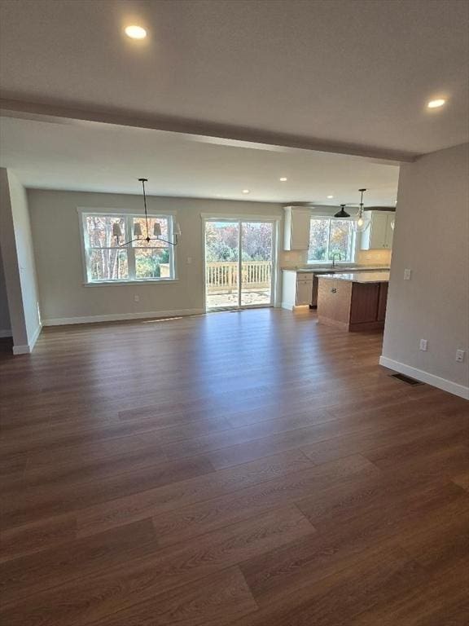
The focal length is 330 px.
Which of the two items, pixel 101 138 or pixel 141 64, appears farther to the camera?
pixel 101 138

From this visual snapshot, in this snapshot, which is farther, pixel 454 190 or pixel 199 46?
pixel 454 190

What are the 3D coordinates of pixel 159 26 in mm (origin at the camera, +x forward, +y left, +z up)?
(1429, 324, 1232)

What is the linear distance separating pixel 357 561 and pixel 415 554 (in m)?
0.30

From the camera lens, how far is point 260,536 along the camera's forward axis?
1.73 metres

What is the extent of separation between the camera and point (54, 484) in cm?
211

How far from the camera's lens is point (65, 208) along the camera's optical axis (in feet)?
19.9

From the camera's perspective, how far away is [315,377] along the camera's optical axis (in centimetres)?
380

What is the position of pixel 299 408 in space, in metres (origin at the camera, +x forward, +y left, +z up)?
(3.07, -0.60, -0.89)

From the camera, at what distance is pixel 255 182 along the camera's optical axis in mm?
4996

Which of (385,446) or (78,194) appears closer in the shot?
(385,446)

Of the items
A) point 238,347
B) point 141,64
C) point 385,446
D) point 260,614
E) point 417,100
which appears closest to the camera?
point 260,614

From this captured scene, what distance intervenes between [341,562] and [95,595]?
3.70ft

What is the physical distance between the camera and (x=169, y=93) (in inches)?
80.6

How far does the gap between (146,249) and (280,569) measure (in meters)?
6.18

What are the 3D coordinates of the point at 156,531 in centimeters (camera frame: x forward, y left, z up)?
(177, 41, -116)

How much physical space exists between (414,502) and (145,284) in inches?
235

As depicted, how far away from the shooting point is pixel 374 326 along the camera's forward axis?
6.07m

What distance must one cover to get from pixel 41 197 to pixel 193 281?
318cm

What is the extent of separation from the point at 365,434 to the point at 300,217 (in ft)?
19.3

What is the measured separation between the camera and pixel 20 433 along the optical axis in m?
2.68

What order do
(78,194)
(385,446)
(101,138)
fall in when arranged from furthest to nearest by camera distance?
(78,194), (101,138), (385,446)

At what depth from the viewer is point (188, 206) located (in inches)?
273
